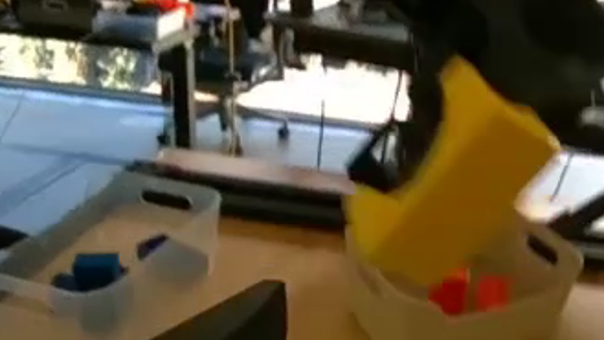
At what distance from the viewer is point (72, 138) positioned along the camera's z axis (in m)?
3.39

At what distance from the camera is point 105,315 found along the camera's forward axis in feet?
1.54

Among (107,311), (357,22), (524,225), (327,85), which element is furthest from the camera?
(327,85)

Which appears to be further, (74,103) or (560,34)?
(74,103)

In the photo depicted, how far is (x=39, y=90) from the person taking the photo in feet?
13.05

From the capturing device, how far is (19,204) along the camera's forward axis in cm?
268.8

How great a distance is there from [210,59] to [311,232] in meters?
2.26

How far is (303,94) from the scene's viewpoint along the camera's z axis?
11.684ft

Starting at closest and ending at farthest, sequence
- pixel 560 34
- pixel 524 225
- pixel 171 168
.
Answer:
pixel 560 34 < pixel 524 225 < pixel 171 168

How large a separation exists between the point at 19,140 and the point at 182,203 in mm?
2969

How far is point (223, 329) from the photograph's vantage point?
0.275 ft

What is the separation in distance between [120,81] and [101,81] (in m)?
0.11

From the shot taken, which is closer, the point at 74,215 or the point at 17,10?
the point at 74,215

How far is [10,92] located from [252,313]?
14.223 feet

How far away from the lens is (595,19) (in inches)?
9.01

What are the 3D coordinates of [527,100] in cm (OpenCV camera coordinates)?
(9.0, -2.8, 22.7)

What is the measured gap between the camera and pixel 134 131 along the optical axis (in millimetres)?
3505

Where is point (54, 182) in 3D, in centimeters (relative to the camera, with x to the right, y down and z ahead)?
(-109.4, 6.5, 288.7)

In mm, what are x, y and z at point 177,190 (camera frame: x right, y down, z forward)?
(-128, 23, 659)

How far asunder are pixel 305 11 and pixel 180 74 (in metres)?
1.25

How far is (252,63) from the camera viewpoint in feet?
10.55

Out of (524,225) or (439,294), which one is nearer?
(439,294)

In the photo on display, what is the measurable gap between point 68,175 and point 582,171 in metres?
2.52
